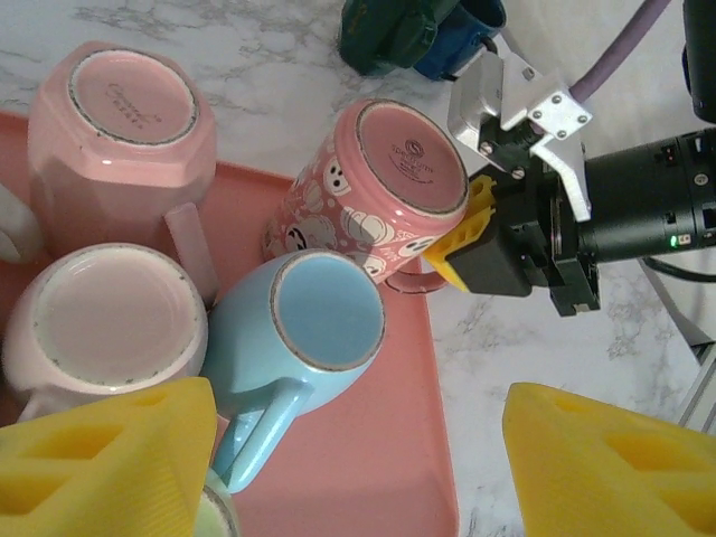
1. If the image were flipped vertically, which would be further left, the faceted pink mug seen at <123, 123> or the blue mug seen at <324, 319>? Return JSON.
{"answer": "the faceted pink mug"}
2. Measuring horizontal pixel position from the image's left edge, is the blue mug seen at <324, 319> farther from that edge than the pale pink mug seen at <106, 319>? Return JSON.
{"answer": "yes"}
3. Suppose the arm on whichever side of the frame is closer handles the pale pink mug seen at <106, 319>. Is that the left-side arm? Return JSON.
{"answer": "yes"}
4. Viewing this photo on a small screen that starts at the top and scrolls down, which of the blue mug seen at <324, 319> or the patterned pink mug seen at <369, 200> comes into view first? Return JSON.
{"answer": "the patterned pink mug"}
5. If the arm is centered on the faceted pink mug seen at <123, 123> and needs to be centered on the patterned pink mug seen at <369, 200>, does it move left or right in the camera view? Return JSON.
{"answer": "right"}
